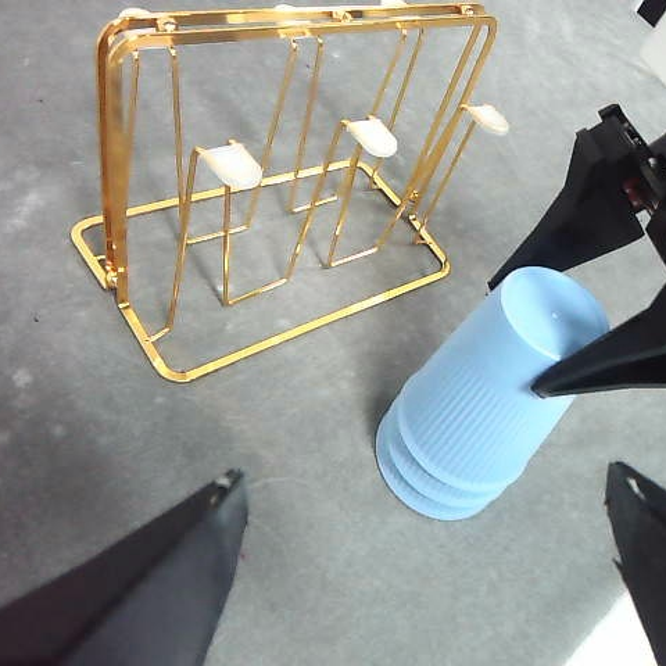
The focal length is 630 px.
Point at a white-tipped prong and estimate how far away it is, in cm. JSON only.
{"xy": [487, 117], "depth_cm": 35.9}
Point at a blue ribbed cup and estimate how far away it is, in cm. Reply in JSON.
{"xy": [465, 423], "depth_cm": 30.7}
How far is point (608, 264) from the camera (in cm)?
57.3
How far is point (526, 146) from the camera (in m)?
0.633
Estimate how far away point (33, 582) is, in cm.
28.4
